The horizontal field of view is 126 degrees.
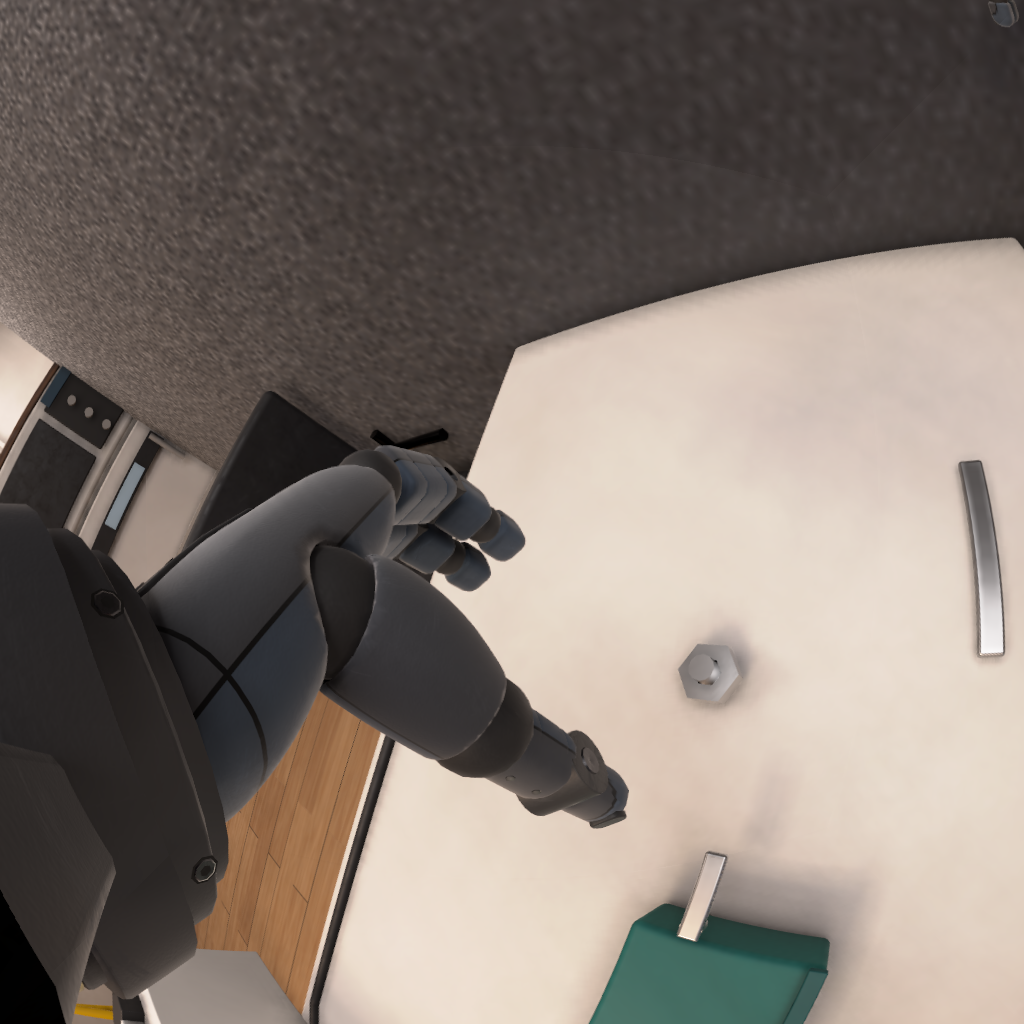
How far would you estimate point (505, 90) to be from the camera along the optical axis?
0.972 ft

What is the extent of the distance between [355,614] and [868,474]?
0.33m

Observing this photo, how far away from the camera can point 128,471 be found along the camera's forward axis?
1327 mm

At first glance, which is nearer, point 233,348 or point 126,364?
point 233,348

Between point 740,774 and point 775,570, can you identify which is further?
point 775,570

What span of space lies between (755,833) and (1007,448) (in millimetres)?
299

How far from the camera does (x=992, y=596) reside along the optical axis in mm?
162

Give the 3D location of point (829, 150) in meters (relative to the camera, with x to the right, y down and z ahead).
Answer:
(0.273, -0.311, 0.248)

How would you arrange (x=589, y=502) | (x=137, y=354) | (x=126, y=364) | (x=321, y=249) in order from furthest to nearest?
(x=126, y=364), (x=137, y=354), (x=321, y=249), (x=589, y=502)

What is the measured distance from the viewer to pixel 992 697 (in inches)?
5.62

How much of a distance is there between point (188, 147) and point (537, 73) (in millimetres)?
461

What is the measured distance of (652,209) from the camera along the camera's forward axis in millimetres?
377

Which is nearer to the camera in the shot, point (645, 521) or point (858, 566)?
point (858, 566)

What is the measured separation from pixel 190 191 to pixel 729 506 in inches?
30.35

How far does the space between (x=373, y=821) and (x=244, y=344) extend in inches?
33.28

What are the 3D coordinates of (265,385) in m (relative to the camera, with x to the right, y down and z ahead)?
(-0.543, -0.279, 0.904)

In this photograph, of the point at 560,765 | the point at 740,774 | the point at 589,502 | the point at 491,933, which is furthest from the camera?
the point at 589,502

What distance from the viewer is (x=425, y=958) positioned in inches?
10.29

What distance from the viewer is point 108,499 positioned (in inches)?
50.34

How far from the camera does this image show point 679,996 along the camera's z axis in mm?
132

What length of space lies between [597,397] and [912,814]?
446 millimetres

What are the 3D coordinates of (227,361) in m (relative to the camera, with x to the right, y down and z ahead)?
(-0.617, -0.327, 0.846)

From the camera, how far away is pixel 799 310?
1.145ft
